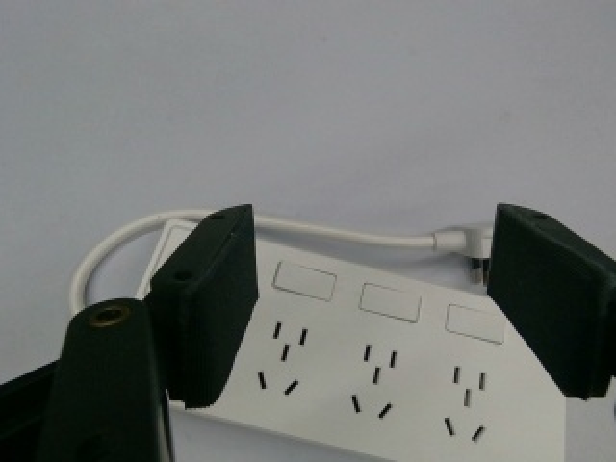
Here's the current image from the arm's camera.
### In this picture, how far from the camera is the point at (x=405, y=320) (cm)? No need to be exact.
20 cm, roughly.

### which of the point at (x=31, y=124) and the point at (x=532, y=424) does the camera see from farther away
Farther: the point at (x=31, y=124)

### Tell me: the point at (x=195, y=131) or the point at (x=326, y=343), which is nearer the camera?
The point at (x=326, y=343).

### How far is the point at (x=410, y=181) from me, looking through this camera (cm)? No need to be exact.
26 cm, roughly.

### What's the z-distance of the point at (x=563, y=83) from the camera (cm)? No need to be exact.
29 cm, roughly.

